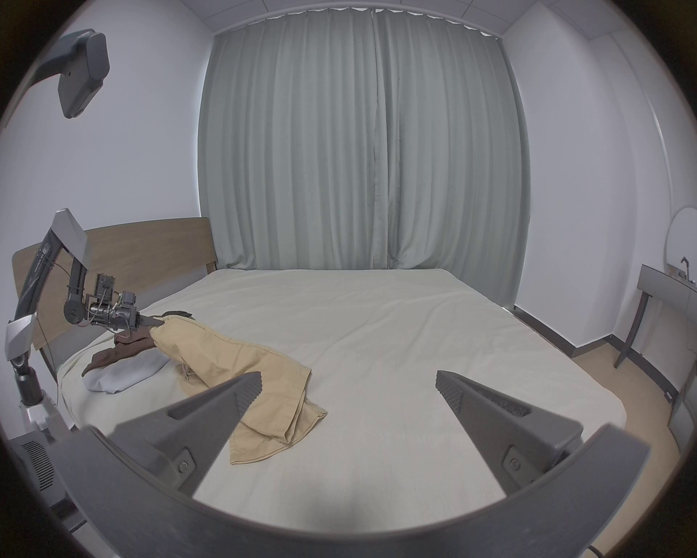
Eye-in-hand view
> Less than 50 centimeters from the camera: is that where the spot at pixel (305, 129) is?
no
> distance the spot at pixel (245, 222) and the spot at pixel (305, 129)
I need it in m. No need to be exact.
around 0.86 meters
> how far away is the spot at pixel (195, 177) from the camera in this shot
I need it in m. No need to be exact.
around 1.21 meters
